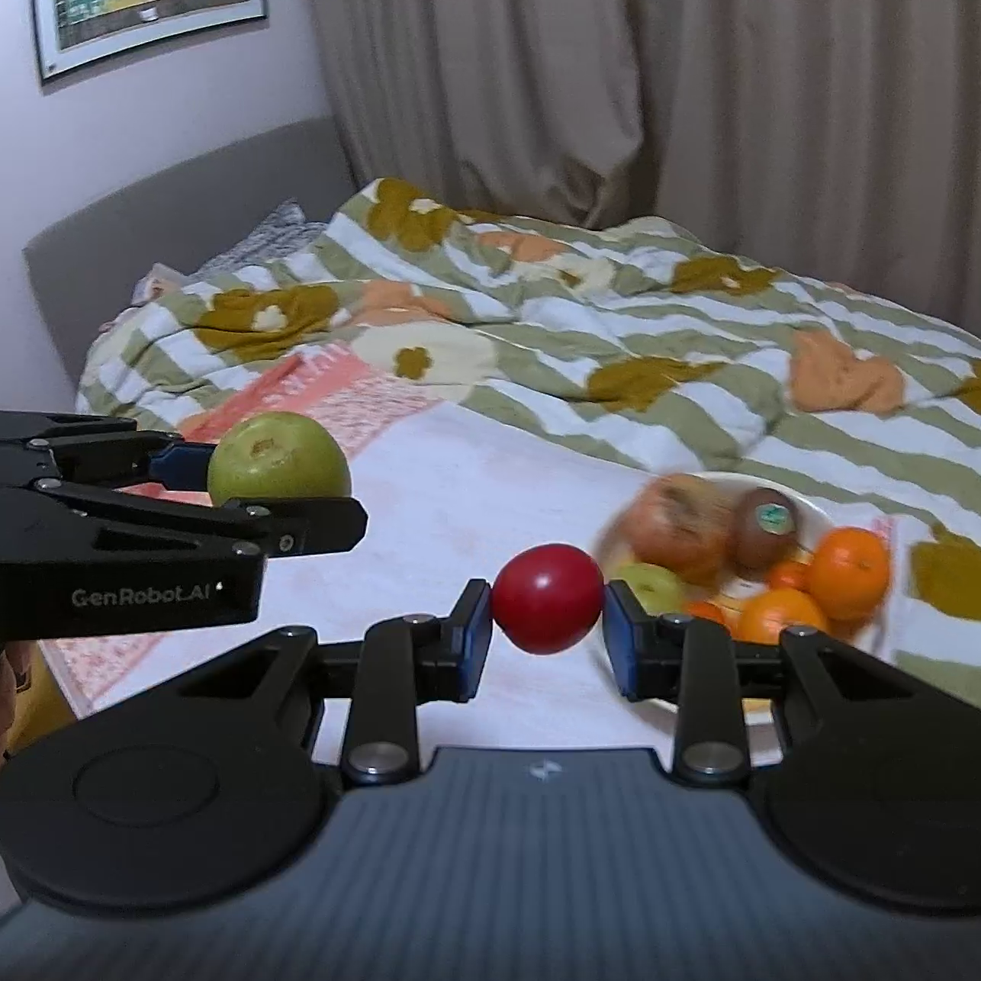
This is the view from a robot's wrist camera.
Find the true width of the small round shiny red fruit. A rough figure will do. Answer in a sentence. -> The breadth of the small round shiny red fruit is about 3 cm.
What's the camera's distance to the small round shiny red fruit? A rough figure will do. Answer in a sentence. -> Measured from the camera, the small round shiny red fruit is 14 cm away.
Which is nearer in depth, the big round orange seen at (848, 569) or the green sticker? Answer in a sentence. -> Comparing the big round orange seen at (848, 569) with the green sticker, the nearer to the camera is the big round orange.
